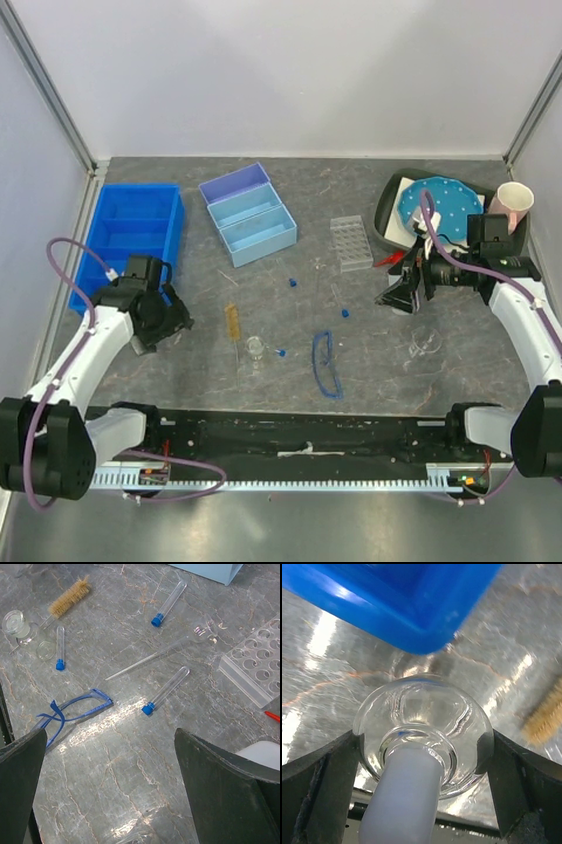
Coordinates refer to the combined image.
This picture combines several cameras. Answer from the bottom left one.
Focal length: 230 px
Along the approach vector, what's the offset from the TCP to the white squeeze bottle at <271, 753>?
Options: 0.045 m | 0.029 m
0.029 m
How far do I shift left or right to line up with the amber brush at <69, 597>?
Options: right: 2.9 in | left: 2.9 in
left: 2.9 in
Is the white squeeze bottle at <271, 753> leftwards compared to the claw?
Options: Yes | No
No
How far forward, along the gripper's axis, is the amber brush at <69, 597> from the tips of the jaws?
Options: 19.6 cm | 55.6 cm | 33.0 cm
33.0 cm
